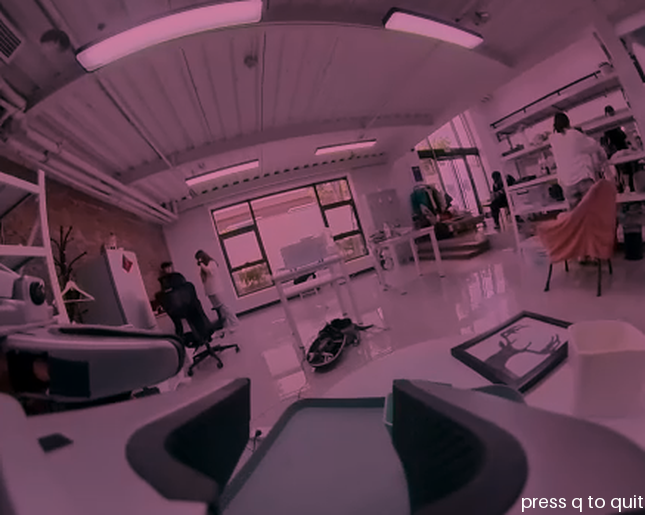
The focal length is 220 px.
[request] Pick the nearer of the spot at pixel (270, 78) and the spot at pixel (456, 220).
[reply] spot at pixel (270, 78)
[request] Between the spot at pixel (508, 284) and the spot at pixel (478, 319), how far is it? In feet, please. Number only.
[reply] 2.7
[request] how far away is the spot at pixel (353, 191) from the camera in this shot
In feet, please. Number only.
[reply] 15.8
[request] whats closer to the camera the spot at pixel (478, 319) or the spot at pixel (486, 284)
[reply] spot at pixel (478, 319)
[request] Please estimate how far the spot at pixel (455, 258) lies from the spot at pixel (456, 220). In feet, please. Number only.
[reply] 4.7
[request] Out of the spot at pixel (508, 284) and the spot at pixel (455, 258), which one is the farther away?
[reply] spot at pixel (455, 258)
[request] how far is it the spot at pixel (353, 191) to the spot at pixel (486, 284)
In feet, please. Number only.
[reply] 10.9
